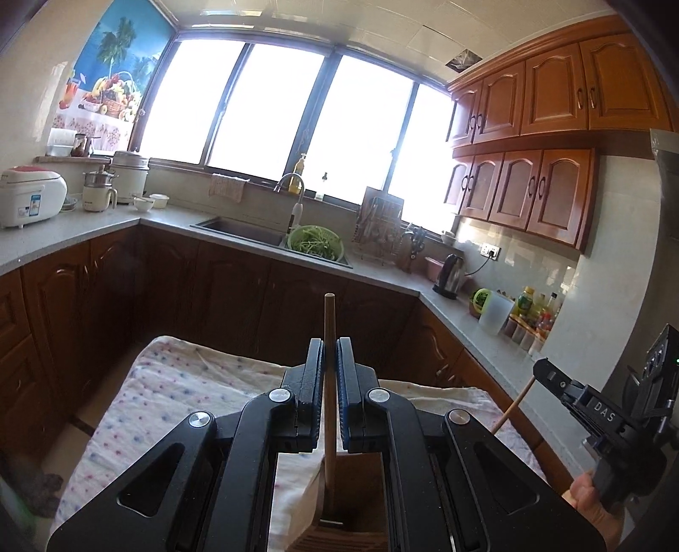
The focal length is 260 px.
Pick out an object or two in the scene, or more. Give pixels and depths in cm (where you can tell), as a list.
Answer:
- wooden holder [356, 500]
- cloth-covered table [178, 382]: 35.7 cm

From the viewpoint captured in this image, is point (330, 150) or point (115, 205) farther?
point (330, 150)

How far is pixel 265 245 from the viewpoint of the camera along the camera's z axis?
116.4 cm

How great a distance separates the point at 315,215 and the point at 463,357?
1192 mm

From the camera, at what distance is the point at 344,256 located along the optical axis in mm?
1395

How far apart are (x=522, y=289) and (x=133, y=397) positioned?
1582 mm

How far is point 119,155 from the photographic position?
1.03 metres

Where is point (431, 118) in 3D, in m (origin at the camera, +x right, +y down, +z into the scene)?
(0.817, -1.244, 1.642)

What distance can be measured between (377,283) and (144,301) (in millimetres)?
1191

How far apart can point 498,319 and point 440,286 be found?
0.42 meters

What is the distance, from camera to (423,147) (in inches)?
67.38

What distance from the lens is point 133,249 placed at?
1024 millimetres

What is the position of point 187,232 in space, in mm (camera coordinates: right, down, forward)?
(-626, -207, 1054)

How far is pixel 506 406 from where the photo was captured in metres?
0.54

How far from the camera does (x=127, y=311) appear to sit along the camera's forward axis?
1.06 m

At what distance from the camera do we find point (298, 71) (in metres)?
1.48

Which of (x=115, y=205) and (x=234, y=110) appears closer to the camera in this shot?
(x=115, y=205)
